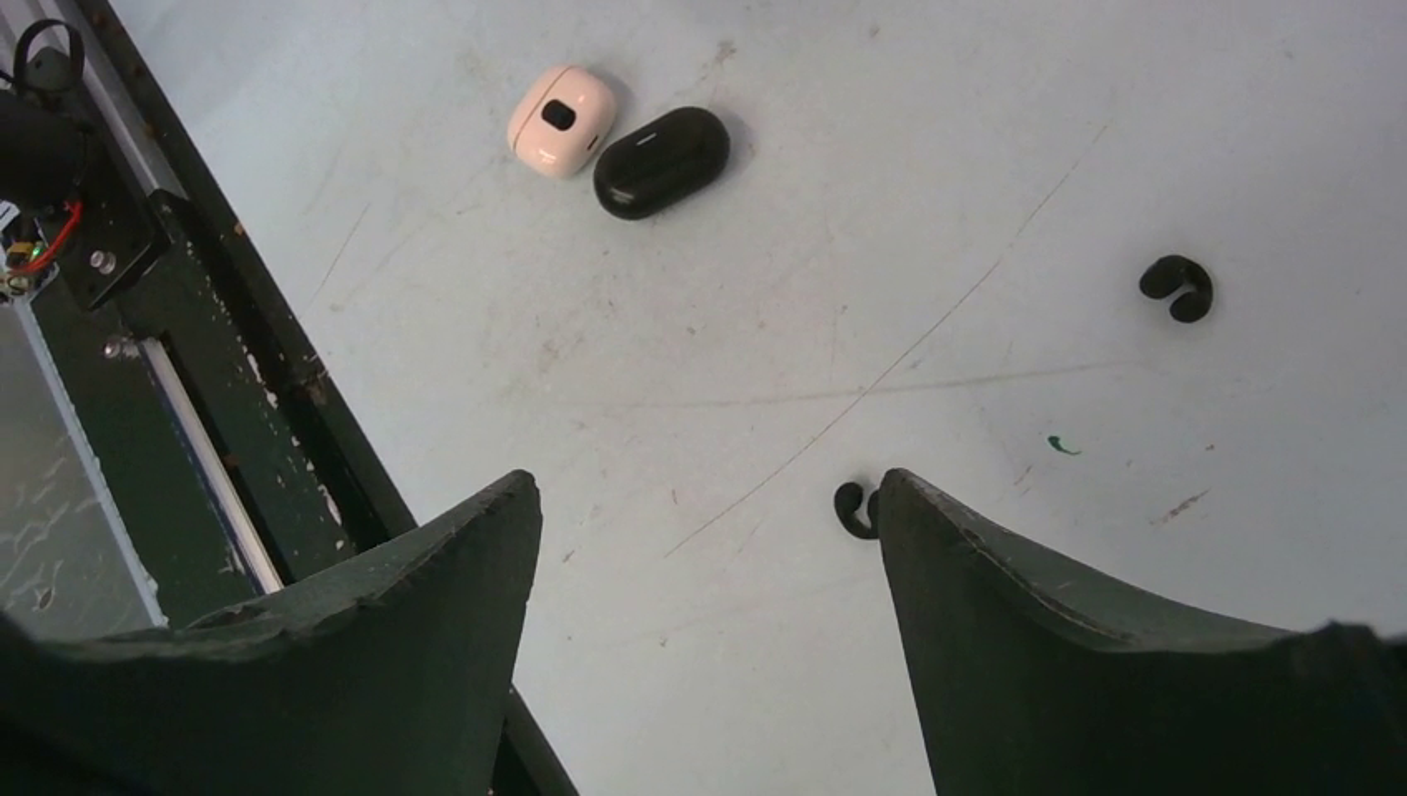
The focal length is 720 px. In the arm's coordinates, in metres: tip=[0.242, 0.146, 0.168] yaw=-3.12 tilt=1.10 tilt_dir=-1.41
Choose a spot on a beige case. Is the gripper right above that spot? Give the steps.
Beige case: at (555, 150)
Spot straight below the gripper: (815, 513)
Error right in the picture ~ -0.114 m
Error up in the picture ~ 0.173 m
Picture right, in the arm's axes = (cos(yaw), sin(yaw)) = (cos(-3.12), sin(-3.12)) = (-1.000, -0.022)
Picture up, in the arm's axes = (-sin(yaw), cos(yaw)) = (0.022, -1.000)
Move = error right * picture right + error up * picture up = -0.114 * (-1.000, -0.022) + 0.173 * (0.022, -1.000) = (0.118, -0.170) m
Target = tip + move = (0.242, 0.146) + (0.118, -0.170) = (0.360, -0.024) m
Distance to move = sqrt(0.118**2 + (-0.170)**2) = 0.207 m
Lined up (within 0.02 m)? 0.207 >= 0.02, so no
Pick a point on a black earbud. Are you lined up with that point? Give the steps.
Black earbud: at (1175, 274)
Spot straight below the gripper: (815, 513)
Error right in the picture ~ 0.142 m
Error up in the picture ~ 0.087 m
Picture right, in the arm's axes = (cos(yaw), sin(yaw)) = (cos(-3.12), sin(-3.12)) = (-1.000, -0.022)
Picture up, in the arm's axes = (-sin(yaw), cos(yaw)) = (0.022, -1.000)
Move = error right * picture right + error up * picture up = 0.142 * (-1.000, -0.022) + 0.087 * (0.022, -1.000) = (-0.140, -0.090) m
Target = tip + move = (0.242, 0.146) + (-0.140, -0.090) = (0.102, 0.056) m
Distance to move = sqrt((-0.140)**2 + (-0.090)**2) = 0.166 m
Lined up (within 0.02 m)? 0.166 >= 0.02, so no
